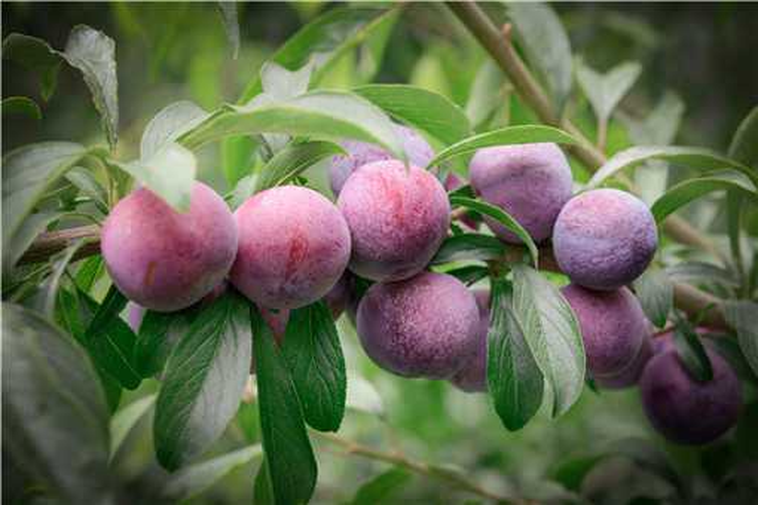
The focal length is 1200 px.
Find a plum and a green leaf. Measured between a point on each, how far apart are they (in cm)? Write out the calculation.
Plum: at (168, 248), depth ≈ 40.3 cm
Green leaf: at (302, 121), depth ≈ 40.4 cm
Difference in the image plane ≈ 6.2 cm
Depth difference = 40.4 − 40.3 = 0.1 cm
Distance = √(difference in the image plane² + depth difference²) = √(6.2² + 0.1²) = 6.2 cm
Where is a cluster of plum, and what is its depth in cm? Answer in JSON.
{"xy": [397, 260], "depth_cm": 44.1}
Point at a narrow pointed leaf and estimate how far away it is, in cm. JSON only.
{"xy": [202, 382], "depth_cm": 42.8}
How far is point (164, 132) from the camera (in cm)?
43.7
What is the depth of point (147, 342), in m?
0.439
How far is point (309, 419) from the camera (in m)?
0.463
